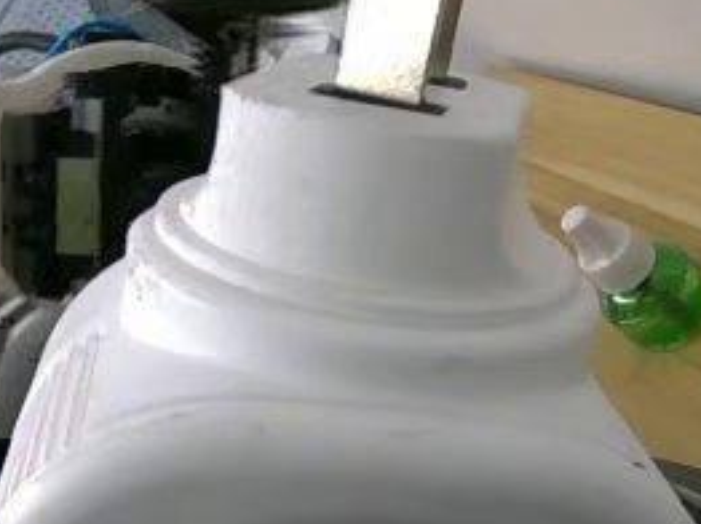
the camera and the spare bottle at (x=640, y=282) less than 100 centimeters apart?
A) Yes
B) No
A
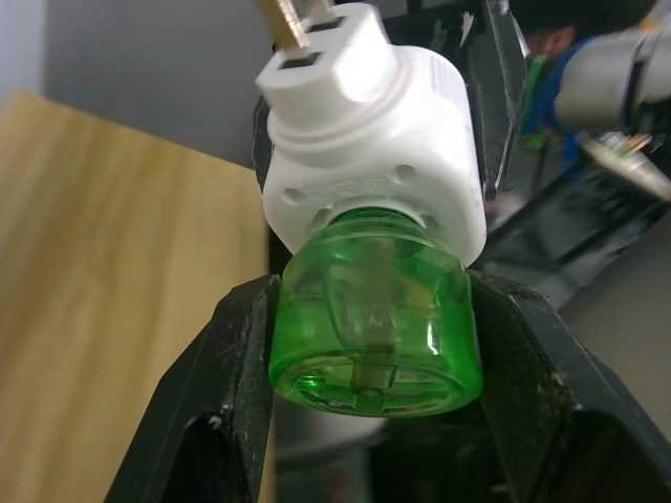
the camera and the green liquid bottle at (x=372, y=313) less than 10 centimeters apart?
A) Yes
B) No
A
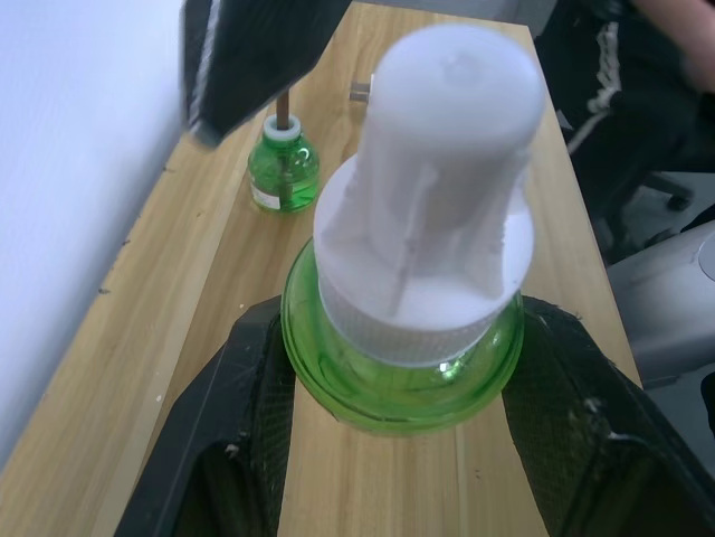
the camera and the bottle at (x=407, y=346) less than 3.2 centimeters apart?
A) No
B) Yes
A
